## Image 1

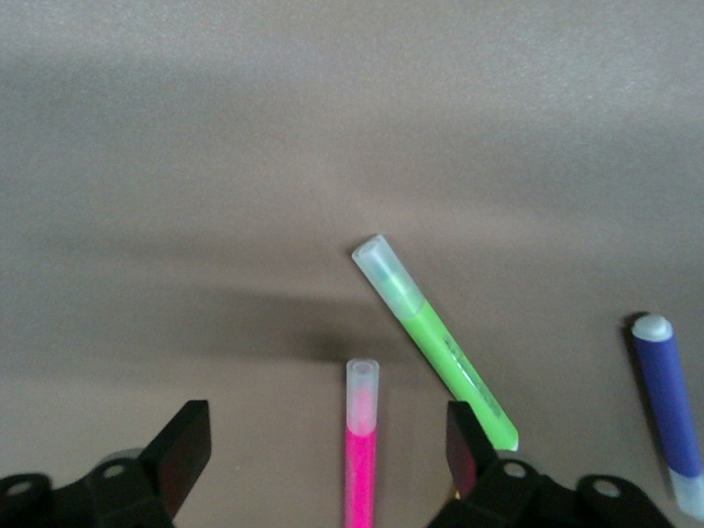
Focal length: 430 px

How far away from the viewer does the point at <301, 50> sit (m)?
0.159
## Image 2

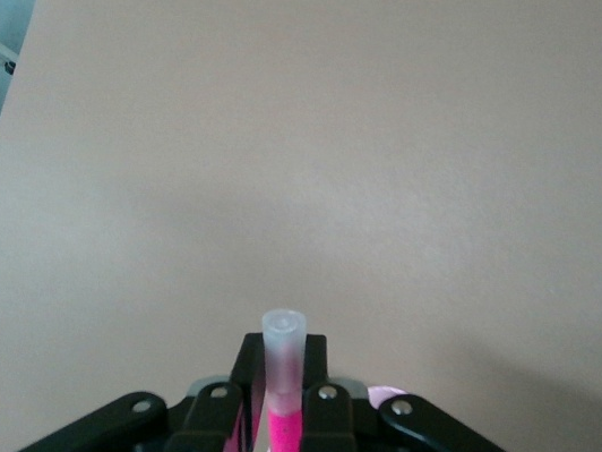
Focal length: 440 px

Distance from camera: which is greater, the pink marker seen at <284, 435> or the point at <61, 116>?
point at <61, 116>
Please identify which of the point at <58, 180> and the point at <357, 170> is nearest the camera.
point at <357, 170>
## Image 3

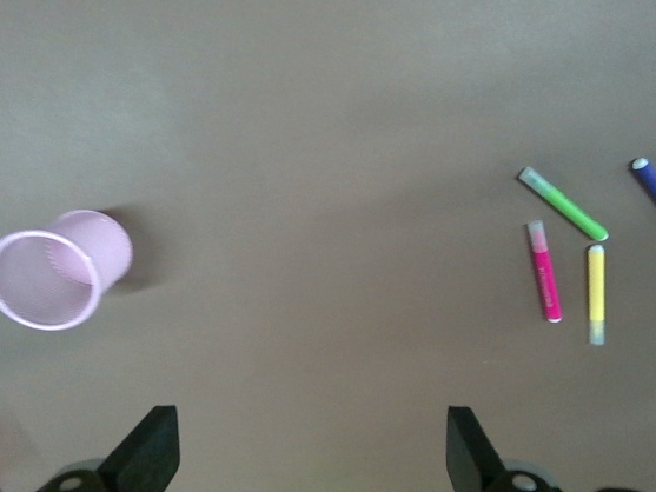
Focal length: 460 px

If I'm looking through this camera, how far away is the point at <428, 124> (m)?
0.479
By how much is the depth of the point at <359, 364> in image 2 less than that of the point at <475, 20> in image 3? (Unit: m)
0.121
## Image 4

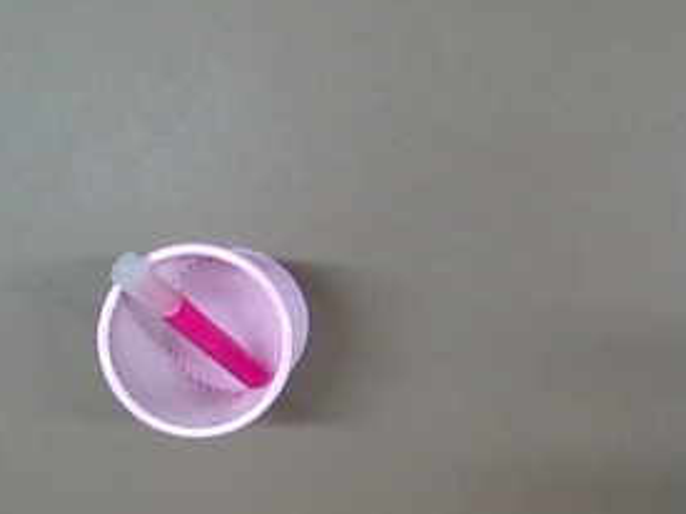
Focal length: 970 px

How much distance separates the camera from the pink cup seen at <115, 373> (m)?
0.463
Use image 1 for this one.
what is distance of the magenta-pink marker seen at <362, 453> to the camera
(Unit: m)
0.223
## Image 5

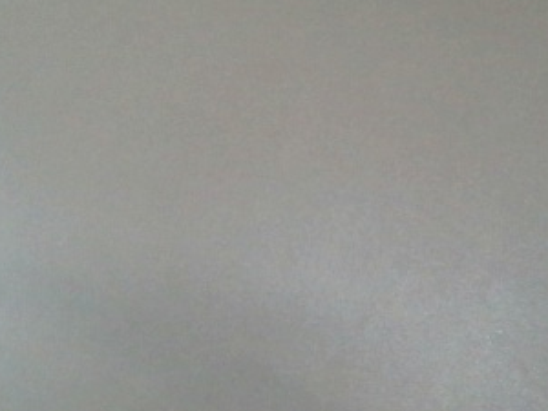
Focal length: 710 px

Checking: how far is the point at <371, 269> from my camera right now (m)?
0.314
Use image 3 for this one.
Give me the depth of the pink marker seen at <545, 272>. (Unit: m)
0.529
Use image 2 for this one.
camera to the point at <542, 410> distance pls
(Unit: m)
0.271
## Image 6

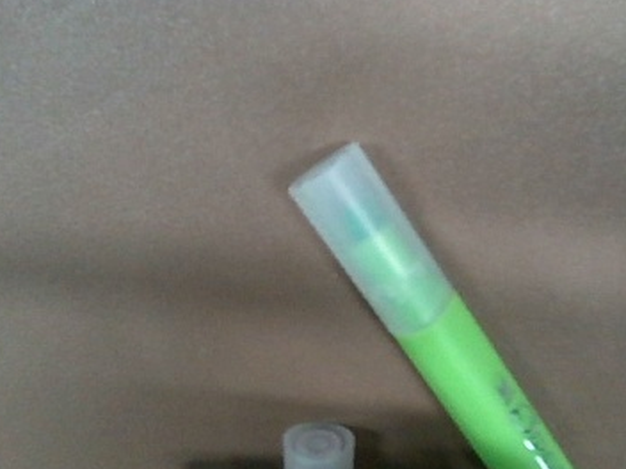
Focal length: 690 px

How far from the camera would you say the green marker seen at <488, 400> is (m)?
0.142
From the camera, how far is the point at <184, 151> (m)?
0.142
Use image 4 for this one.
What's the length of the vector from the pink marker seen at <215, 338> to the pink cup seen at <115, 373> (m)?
0.054
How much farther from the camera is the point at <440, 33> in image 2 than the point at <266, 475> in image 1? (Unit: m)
0.088
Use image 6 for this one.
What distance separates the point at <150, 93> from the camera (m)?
0.139
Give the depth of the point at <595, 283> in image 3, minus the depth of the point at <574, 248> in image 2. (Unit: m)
0.266
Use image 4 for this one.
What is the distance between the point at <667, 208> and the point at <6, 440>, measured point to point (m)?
0.397
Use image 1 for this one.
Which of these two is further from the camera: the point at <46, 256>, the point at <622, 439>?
point at <622, 439>
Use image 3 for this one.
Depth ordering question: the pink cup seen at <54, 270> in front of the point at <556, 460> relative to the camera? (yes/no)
Yes.
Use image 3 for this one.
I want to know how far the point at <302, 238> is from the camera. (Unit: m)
0.500
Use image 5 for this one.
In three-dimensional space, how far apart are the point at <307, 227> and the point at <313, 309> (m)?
0.041
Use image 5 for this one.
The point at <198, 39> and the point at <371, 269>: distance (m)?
0.185
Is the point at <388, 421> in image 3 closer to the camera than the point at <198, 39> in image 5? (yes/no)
No.
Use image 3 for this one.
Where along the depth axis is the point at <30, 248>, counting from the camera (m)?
0.428
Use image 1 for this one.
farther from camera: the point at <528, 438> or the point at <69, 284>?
point at <528, 438>
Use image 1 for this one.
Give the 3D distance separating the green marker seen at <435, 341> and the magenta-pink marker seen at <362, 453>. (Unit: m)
0.076
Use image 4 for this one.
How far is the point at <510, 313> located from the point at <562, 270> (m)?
0.038
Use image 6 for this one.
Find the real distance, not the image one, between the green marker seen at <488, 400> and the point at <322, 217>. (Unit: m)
0.052
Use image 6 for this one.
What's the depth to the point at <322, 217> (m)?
0.136
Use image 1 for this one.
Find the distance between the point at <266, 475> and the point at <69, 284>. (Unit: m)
0.145
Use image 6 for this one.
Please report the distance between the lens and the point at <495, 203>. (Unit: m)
0.138
